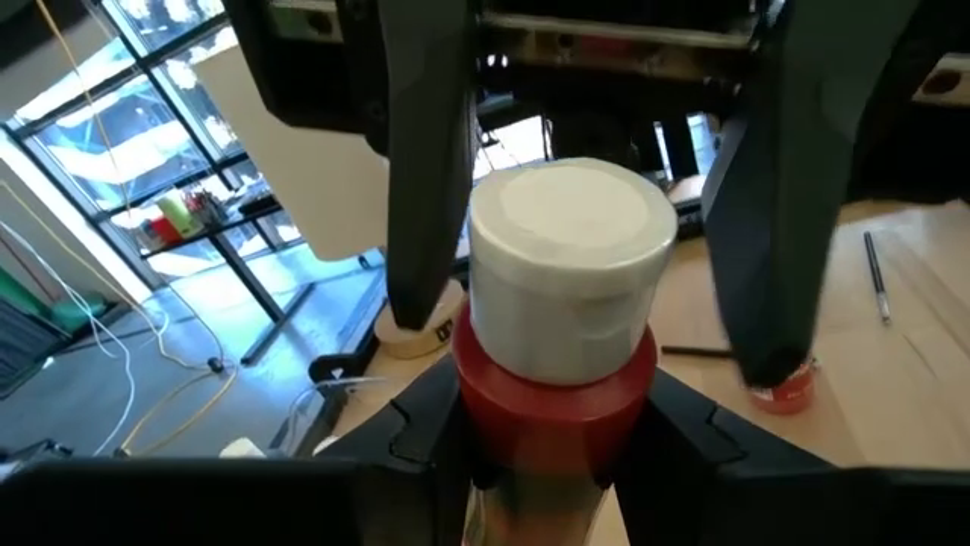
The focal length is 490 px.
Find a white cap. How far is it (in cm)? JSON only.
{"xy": [573, 219], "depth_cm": 6.2}
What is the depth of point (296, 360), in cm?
255.5
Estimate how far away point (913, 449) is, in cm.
33.3
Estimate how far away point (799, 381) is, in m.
0.368
